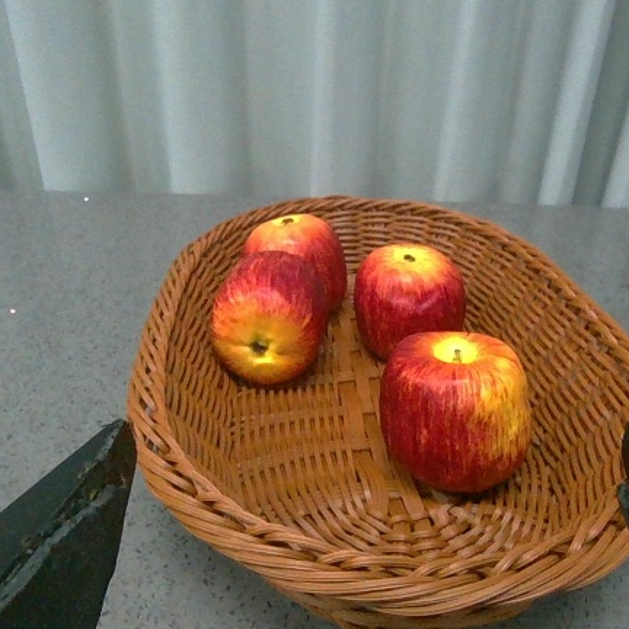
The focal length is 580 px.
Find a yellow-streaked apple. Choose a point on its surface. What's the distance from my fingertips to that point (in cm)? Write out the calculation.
Where the fingertips would meet: pixel (367, 429), depth ≈ 10.2 cm
Yellow-streaked apple: pixel (455, 411), depth ≈ 23.6 cm
Forward = object depth − fingertip depth = 23.6 − 10.2 = 13.4 cm
Right of the fingertips ≈ 4.7 cm
Down from the fingertips ≈ 2.1 cm
Total distance = √(forward² + right² + down²) = √(13.4² + 4.7² + 2.1²) = 14.4 cm
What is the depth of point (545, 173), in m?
0.658
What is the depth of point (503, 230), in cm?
40.9
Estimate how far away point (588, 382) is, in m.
0.291
